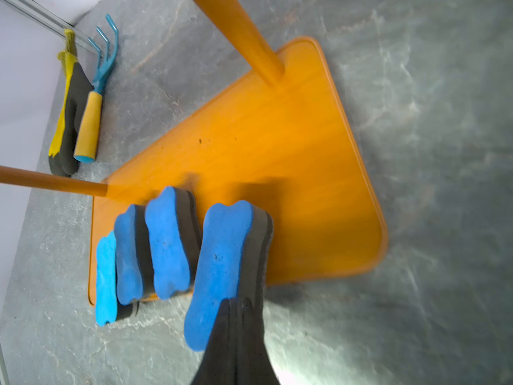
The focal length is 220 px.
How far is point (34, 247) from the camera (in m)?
0.439
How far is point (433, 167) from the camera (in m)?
0.100
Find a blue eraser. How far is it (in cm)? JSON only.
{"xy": [170, 210], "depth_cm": 15.8}
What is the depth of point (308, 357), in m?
0.117
